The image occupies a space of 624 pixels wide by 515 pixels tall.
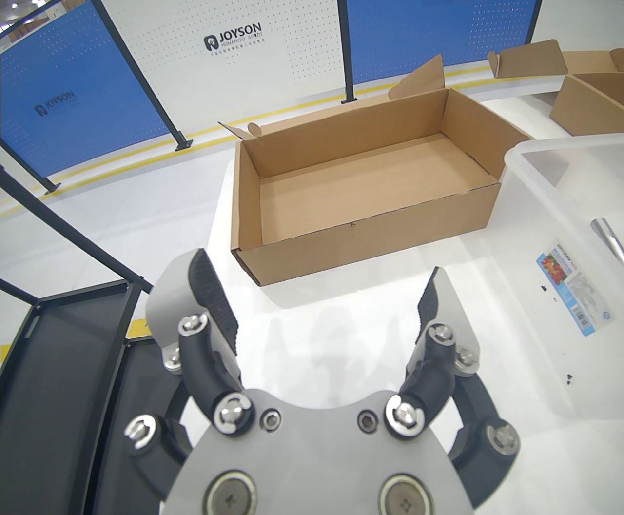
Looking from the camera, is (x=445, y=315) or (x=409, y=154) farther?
(x=409, y=154)

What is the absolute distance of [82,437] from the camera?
1.277 ft

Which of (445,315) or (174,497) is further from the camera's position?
(445,315)

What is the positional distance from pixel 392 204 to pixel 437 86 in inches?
8.98

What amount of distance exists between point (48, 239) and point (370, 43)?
2369mm

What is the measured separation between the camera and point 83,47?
1.181m

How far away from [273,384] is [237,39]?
72.96 inches

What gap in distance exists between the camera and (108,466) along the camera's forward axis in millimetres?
577

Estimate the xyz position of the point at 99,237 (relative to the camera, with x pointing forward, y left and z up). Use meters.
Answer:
(1.249, 1.151, 0.110)

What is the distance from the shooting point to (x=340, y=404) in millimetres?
184

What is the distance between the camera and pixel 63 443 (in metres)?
0.383

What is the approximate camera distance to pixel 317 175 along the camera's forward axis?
359mm

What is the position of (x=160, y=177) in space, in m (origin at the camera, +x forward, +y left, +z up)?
(1.507, 0.957, 0.525)

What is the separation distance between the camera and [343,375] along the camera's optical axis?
7.67 inches

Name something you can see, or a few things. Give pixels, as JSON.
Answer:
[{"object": "printed label", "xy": [572, 285]}]

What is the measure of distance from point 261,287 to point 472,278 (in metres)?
0.214

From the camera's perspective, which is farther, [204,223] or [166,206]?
[166,206]

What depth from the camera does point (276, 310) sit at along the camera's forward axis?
0.241 meters
